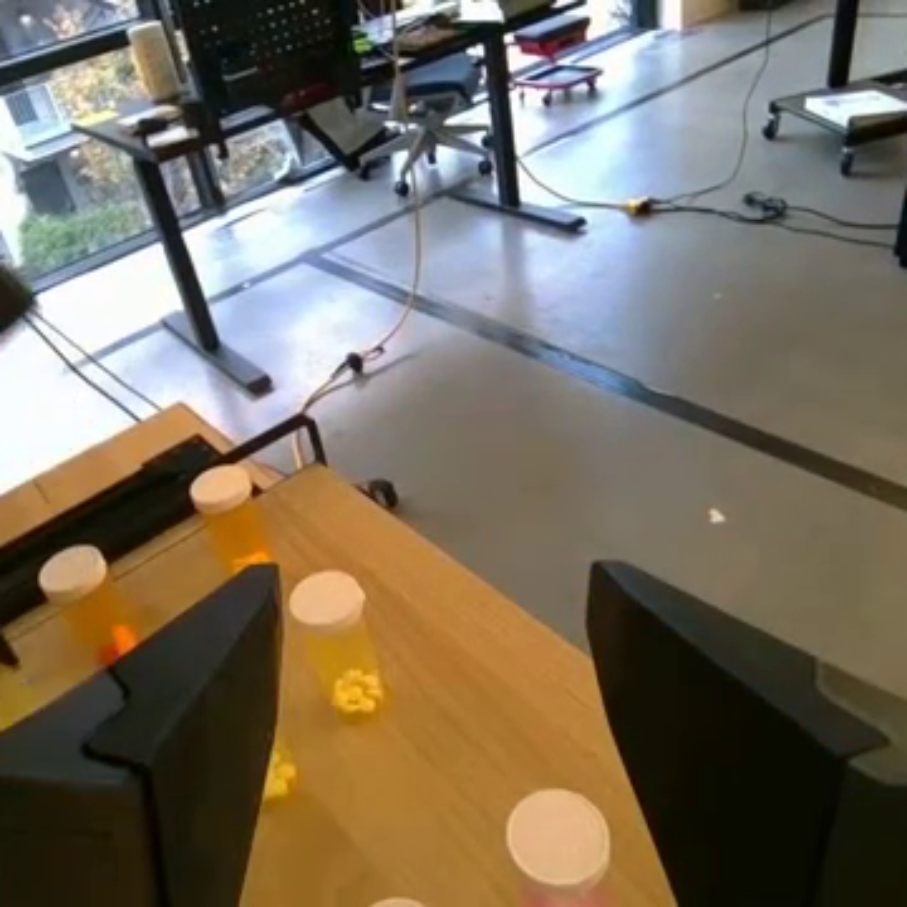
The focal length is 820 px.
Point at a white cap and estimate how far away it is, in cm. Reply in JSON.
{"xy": [560, 842], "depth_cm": 20.8}
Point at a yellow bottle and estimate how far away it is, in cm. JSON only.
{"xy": [79, 583], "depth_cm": 33.3}
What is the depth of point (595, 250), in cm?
287.1
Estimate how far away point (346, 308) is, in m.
2.877
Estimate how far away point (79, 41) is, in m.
3.326
